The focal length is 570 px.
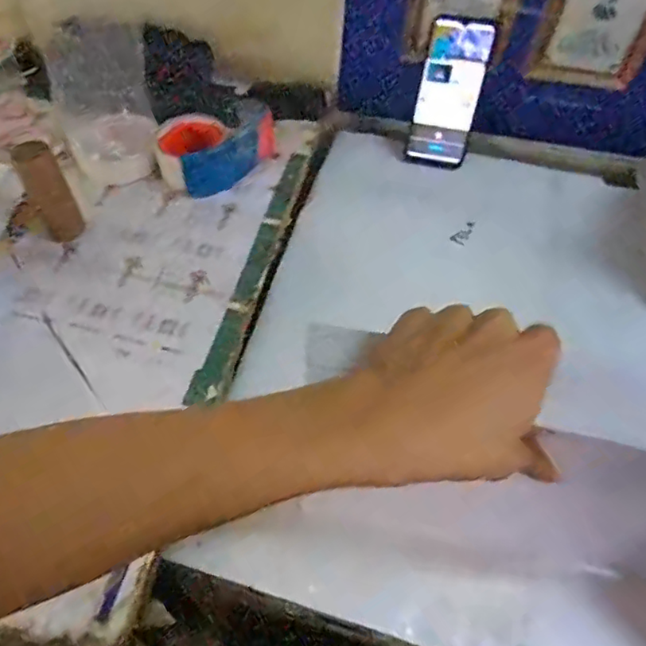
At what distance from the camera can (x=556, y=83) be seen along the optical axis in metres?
0.736

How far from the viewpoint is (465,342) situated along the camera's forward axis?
11.44 inches

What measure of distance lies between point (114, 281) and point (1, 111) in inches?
14.06

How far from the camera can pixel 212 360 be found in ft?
1.762

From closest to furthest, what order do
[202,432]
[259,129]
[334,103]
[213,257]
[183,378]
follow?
[202,432]
[183,378]
[213,257]
[259,129]
[334,103]

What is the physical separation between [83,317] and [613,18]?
653 millimetres

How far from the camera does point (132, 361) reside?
1.757ft

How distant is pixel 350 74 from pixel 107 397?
1.695 ft

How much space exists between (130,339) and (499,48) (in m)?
0.552

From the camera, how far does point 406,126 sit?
30.21 inches

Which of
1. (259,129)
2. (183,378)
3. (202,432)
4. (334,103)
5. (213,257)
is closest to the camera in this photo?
(202,432)

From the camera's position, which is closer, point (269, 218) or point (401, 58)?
point (269, 218)

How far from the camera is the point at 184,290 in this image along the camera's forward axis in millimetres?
578

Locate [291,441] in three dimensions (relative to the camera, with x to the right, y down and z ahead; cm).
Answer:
(-1.4, 5.2, 24.9)

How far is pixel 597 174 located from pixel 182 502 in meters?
0.705

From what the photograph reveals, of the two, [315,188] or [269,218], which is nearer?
[269,218]

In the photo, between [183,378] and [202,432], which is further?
[183,378]

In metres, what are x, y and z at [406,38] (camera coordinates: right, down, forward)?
(0.100, -0.346, 0.718)

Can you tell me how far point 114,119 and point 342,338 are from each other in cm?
47.2

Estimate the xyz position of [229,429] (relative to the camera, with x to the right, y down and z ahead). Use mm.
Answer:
(-41, 46, 245)

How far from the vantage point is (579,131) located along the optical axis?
762 millimetres

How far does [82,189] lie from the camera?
66.8cm

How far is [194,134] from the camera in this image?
2.157 feet
